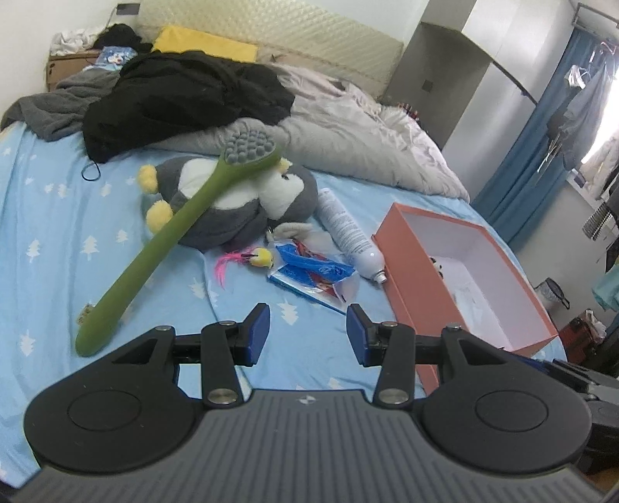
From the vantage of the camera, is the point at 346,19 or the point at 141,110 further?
the point at 346,19

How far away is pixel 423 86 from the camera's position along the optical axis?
6.382 ft

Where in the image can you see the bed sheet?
[47, 217]

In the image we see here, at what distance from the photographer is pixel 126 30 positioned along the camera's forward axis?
113.0 centimetres

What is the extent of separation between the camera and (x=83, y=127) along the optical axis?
0.484 m

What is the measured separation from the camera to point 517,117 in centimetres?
175.6

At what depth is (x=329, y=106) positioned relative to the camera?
1.015 m

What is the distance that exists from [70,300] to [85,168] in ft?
1.083

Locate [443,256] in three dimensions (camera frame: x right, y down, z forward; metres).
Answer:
(0.338, 0.032, 0.677)

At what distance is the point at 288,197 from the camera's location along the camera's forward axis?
1.609 feet

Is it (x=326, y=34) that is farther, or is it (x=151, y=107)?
(x=326, y=34)

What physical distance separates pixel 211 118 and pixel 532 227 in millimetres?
2487

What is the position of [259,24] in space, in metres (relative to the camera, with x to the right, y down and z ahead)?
(-0.320, -1.388, 1.433)

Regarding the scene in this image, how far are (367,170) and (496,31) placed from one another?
1.654 m

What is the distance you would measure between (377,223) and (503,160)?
2191mm

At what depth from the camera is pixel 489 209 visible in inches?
88.54

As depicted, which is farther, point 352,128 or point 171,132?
point 352,128

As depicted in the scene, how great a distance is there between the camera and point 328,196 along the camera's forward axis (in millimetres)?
598
